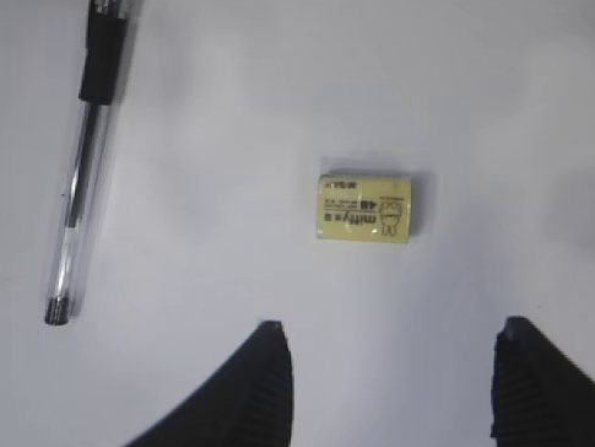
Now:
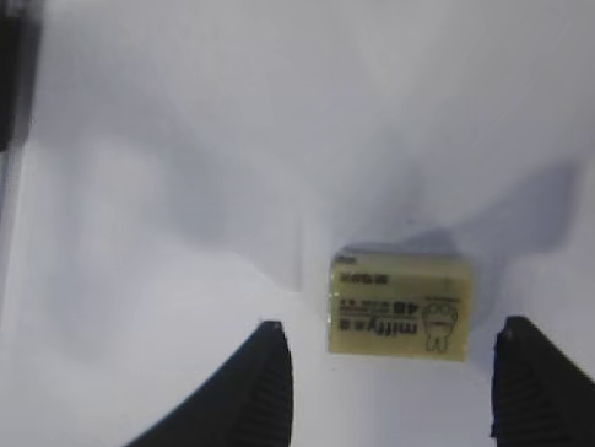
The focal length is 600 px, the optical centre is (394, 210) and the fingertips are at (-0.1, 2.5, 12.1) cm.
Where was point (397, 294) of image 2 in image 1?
[362, 195]
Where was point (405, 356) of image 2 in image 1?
[369, 240]
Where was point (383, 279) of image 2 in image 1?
[353, 185]
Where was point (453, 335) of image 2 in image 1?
[399, 224]
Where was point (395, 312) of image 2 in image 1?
[361, 208]
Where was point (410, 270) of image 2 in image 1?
[371, 179]
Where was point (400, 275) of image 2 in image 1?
[364, 183]
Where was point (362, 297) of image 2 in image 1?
[339, 198]
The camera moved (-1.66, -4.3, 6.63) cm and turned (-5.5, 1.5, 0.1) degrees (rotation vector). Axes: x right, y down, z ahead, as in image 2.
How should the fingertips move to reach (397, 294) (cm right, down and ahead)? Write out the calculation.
In image 1: (362, 195)
Lens distortion: small
Without the rotation = (362, 195) rotated by (5.5, -1.5, -0.1) degrees = (346, 137)
Shift in y = 137 - 294 = -157 px
Pixels from centre = 137 - 210 = -73 px
Depth = (focal length * move down - pixels from centre * move ahead) / shift = (600 * (-4.3) - (-73) * 6.63) / (-157) = (-2580 - (-483.99)) / (-157) = -2096.01 / (-157) = 13.4 cm
Right of the camera = (x - centre x) * depth / focal length = (397 - 394) * 13.4 / 600 = 0.1 cm
Down from the camera = (y - centre y) * depth / focal length = (294 - 210) * 13.4 / 600 = 1.9 cm
Offset = (right, down, depth) - fingertips = (0.1, 1.9, 13.4) - (-0.1, 2.5, 12.1) = (0.2, -0.6, 1.3) cm
Is that point where the fingertips would close? maybe
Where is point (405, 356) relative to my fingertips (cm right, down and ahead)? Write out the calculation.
In image 1: (369, 240)
Lens distortion: small
Without the rotation = (369, 240) rotated by (5.5, -1.5, -0.1) degrees = (353, 182)
Shift in y = 182 - 356 = -174 px
Pixels from centre = 182 - 210 = -28 px
Depth = (focal length * move down - pixels from centre * move ahead) / shift = (600 * (-4.3) - (-28) * 6.63) / (-174) = (-2580 - (-185.64)) / (-174) = -2394.36 / (-174) = 13.8 cm
Right of the camera = (x - centre x) * depth / focal length = (405 - 394) * 13.8 / 600 = 0.3 cm
Down from the camera = (y - centre y) * depth / focal length = (356 - 210) * 13.8 / 600 = 3.4 cm
Offset = (right, down, depth) - fingertips = (0.3, 3.4, 13.8) - (-0.1, 2.5, 12.1) = (0.4, 0.9, 1.7) cm
Is that point where the fingertips would close? maybe
